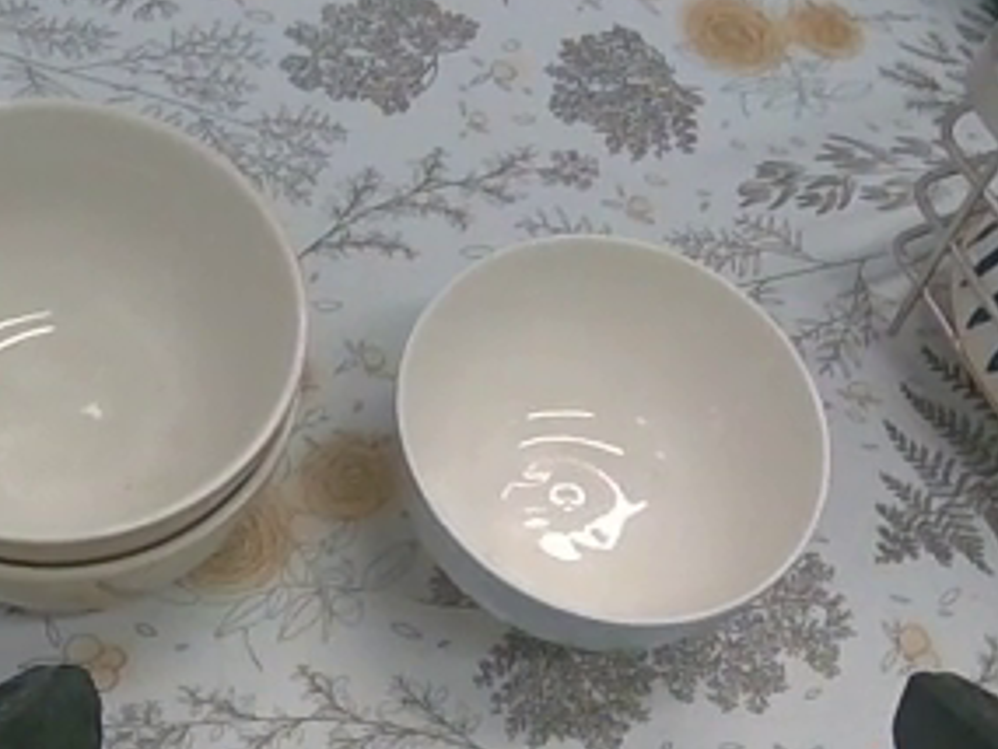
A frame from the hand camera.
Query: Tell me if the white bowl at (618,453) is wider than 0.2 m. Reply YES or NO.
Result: NO
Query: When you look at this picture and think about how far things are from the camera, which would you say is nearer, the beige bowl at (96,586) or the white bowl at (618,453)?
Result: the beige bowl
